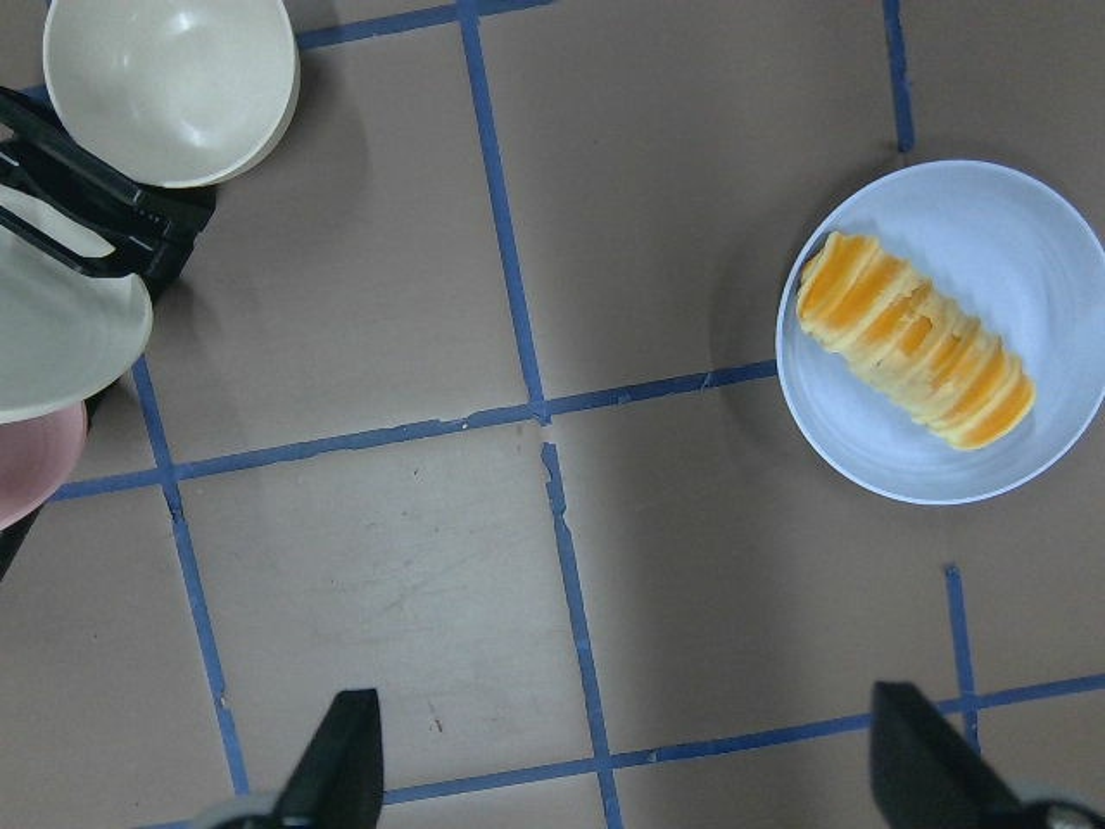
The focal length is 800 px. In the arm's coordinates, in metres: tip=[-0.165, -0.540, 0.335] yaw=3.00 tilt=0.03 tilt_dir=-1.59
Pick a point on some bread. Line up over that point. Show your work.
Bread: pixel (876, 311)
Where the gripper would land: (583, 462)
Error right in the picture ≈ 0.163 m
Error up in the picture ≈ 0.088 m
Picture right, in the arm's axes = (cos(yaw), sin(yaw)) = (cos(3.00), sin(3.00)) = (-0.990, 0.141)
Picture up, in the arm's axes = (-sin(yaw), cos(yaw)) = (-0.141, -0.990)
Move = error right × picture right + error up × picture up = 0.163 × (-0.990, 0.141) + 0.088 × (-0.141, -0.990) = (-0.174, -0.064) m
Target = tip + move = (-0.165, -0.540) + (-0.174, -0.064) = (-0.339, -0.604) m
Length of the move = √((-0.174)² + (-0.064)²) = 0.185 m
Lined up to begin with (within 0.02 m)? 0.185 ≥ 0.02, so no
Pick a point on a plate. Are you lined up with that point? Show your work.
Plate: pixel (985, 228)
Where the gripper would land: (583, 462)
Error right in the picture ≈ 0.242 m
Error up in the picture ≈ 0.138 m
Picture right, in the arm's axes = (cos(yaw), sin(yaw)) = (cos(3.00), sin(3.00)) = (-0.990, 0.141)
Picture up, in the arm's axes = (-sin(yaw), cos(yaw)) = (-0.141, -0.990)
Move = error right × picture right + error up × picture up = 0.242 × (-0.990, 0.141) + 0.138 × (-0.141, -0.990) = (-0.259, -0.102) m
Target = tip + move = (-0.165, -0.540) + (-0.259, -0.102) = (-0.424, -0.642) m
Length of the move = √((-0.259)² + (-0.102)²) = 0.278 m
Lined up (within 0.02 m)? 0.278 ≥ 0.02, so no
